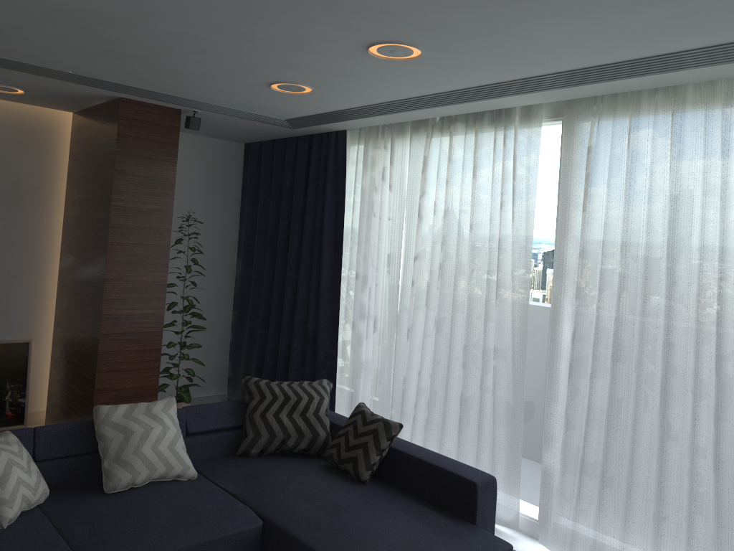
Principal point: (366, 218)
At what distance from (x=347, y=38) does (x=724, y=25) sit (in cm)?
147

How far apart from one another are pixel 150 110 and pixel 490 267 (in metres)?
2.63

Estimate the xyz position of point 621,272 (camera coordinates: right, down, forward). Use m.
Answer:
(1.32, 0.28, 3.29)

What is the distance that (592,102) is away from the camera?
11.6 ft

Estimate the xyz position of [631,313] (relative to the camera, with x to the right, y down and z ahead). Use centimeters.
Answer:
(137, 49, 329)

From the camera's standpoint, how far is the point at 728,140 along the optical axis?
296 centimetres

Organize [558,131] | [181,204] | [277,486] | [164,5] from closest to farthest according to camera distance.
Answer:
[164,5] < [277,486] < [558,131] < [181,204]

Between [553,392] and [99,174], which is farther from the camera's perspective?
[99,174]

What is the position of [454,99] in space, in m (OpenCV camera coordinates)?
(0.52, -0.71, 3.76)

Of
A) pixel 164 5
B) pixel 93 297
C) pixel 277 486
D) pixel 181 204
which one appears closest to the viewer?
pixel 164 5

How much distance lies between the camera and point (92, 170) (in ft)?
15.4

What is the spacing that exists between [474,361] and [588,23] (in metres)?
2.37

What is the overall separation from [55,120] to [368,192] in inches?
104

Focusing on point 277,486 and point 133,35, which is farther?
point 277,486

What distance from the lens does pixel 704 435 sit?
299 centimetres

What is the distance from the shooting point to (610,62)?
285 centimetres

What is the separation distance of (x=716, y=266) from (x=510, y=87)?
4.41 feet

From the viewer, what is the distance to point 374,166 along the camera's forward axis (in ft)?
16.3

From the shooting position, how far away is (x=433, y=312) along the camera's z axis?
4.40 metres

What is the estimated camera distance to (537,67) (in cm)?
300

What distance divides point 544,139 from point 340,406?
262cm

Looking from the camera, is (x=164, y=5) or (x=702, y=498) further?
(x=702, y=498)

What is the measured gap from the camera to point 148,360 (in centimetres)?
457
